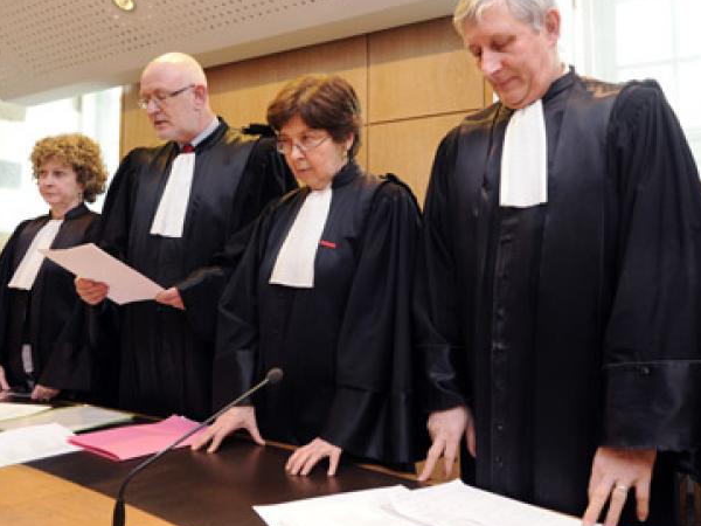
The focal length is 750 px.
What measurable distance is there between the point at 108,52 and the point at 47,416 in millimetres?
2405

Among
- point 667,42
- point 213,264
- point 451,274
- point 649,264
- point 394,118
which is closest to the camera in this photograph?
point 649,264

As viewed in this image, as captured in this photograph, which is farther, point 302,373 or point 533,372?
point 302,373

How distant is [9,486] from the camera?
5.09ft

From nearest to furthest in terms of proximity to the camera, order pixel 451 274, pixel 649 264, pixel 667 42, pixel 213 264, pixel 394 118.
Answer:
pixel 649 264
pixel 451 274
pixel 213 264
pixel 394 118
pixel 667 42

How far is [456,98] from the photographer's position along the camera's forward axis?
3115mm

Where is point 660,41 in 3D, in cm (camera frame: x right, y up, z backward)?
(206, 147, -503)

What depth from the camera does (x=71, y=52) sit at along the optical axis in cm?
415

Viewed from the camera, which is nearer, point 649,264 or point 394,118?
point 649,264

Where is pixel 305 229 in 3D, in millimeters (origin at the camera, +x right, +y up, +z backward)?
(-130, 96, -2158)

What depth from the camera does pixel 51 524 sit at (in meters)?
1.32

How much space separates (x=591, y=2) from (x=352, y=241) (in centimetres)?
388

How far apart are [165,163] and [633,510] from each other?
6.57ft

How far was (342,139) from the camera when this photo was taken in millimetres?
2162

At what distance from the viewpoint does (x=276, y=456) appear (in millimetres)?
1828

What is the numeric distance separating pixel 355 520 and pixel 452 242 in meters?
0.77

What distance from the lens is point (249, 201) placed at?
266cm

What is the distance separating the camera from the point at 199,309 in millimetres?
2420

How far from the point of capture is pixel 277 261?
217cm

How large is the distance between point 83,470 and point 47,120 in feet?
16.8

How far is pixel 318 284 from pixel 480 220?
0.54 m

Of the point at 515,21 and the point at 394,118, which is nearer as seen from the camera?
the point at 515,21

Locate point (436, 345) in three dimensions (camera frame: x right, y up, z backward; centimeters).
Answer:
(20, -20, -179)
